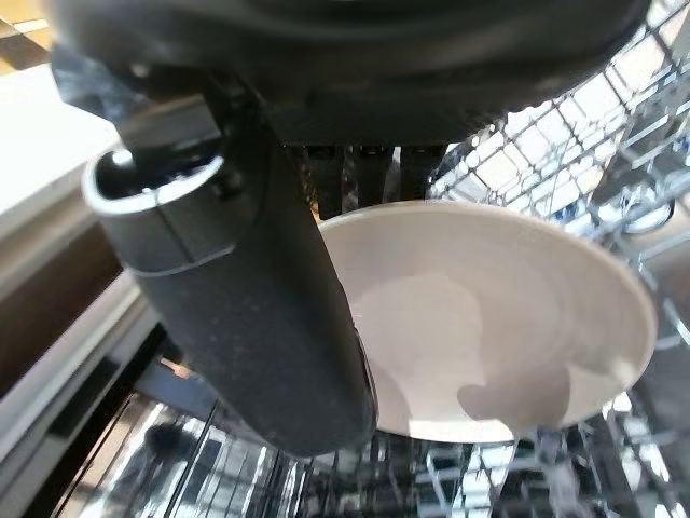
Q1. What's the z-distance of the point at (533, 375) from the camera? A rough figure will do.
A1. 0.19m.

Q2. What's the z-distance of the point at (133, 233) from the camera? A rough figure will do.
A2. 0.05m.

Q3. What's the z-distance of the point at (275, 387) from the camera? A rough figure will do.
A3. 0.07m.

Q4. What's the z-distance of the point at (411, 423) from the camera? A rough figure will do.
A4. 0.23m.

Q5. What's the z-distance of the point at (235, 190) from the camera? A rough figure will do.
A5. 0.05m.

